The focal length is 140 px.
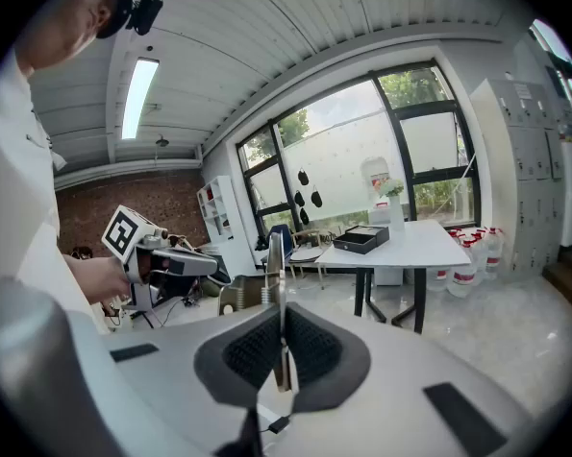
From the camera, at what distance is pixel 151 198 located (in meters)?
2.205

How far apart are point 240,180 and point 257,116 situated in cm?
120.9

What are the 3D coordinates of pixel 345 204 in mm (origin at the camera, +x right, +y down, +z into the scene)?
(853, -339, 1979)

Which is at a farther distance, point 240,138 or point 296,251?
point 240,138

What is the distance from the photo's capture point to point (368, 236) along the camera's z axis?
763 mm

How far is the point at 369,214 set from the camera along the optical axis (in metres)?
1.274

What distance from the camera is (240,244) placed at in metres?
2.545

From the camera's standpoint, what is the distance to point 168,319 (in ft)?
5.079

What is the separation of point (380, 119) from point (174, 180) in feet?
12.526

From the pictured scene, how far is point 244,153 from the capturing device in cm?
272.7

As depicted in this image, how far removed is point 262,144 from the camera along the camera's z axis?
2.456m

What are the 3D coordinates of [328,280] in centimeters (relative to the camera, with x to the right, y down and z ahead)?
(56.3, 69.6, 182.1)

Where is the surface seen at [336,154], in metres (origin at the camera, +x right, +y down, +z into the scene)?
(0.714, -1.046, 1.848)

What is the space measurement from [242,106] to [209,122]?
70.8 cm

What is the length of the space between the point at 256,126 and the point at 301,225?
6.381 feet

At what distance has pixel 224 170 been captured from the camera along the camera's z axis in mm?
2656

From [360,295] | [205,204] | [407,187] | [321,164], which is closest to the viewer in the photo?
[360,295]

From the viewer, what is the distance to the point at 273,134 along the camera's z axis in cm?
219.2

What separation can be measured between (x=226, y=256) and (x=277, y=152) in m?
1.931

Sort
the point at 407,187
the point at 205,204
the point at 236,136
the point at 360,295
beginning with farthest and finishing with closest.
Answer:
the point at 205,204 → the point at 236,136 → the point at 407,187 → the point at 360,295

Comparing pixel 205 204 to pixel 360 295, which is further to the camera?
pixel 205 204

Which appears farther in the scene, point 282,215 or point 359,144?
point 282,215

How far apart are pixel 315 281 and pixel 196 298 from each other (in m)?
1.955
